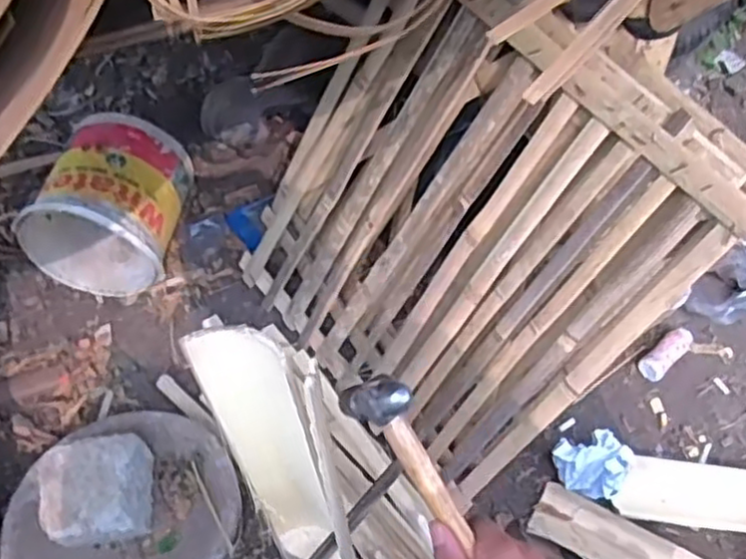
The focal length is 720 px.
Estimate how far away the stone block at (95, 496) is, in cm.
80.2
